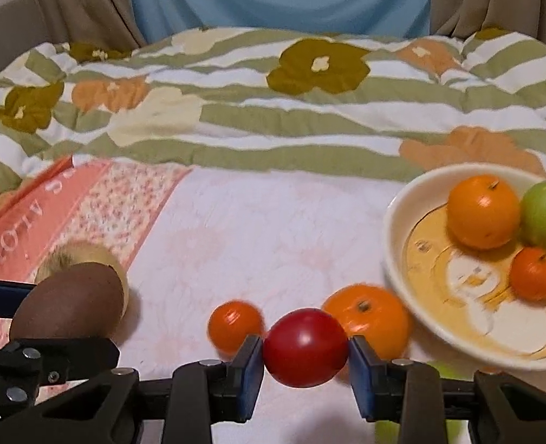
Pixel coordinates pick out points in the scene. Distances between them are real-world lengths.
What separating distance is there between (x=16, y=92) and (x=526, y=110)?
1385 mm

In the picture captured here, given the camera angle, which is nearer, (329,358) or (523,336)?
(329,358)

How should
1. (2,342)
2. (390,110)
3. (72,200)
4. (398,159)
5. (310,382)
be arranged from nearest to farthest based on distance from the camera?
(310,382) < (2,342) < (72,200) < (398,159) < (390,110)

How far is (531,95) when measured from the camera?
2.770ft

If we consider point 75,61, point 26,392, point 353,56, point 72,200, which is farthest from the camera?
point 75,61

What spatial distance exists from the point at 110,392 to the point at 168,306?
22.4 centimetres

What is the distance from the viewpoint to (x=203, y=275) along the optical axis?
0.32 meters

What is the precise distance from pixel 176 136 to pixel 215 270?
60.2 centimetres

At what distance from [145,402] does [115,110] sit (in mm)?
1012

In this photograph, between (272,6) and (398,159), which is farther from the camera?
(272,6)

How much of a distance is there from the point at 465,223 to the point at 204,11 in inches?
58.69

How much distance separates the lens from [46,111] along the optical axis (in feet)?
3.13

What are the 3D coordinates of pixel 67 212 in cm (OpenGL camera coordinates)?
(-22.4, 1.3, -40.3)

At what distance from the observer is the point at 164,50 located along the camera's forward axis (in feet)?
4.17

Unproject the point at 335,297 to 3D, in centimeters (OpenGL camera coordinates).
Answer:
(3.8, -4.5, -23.9)

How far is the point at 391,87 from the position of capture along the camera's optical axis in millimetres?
809

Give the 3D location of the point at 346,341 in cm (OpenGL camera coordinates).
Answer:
(2.6, -4.2, -13.7)

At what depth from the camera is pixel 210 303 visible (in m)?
0.29

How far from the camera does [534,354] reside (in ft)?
0.72

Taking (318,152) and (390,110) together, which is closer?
(318,152)

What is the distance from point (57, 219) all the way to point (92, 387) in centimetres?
37.0

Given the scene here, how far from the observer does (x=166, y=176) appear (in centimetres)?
42.5

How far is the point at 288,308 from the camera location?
0.28m
